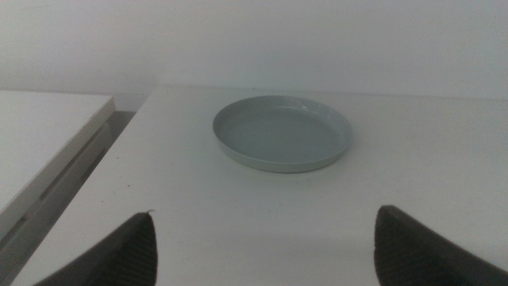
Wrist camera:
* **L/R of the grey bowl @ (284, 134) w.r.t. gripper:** right
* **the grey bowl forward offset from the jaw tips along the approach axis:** 35 centimetres
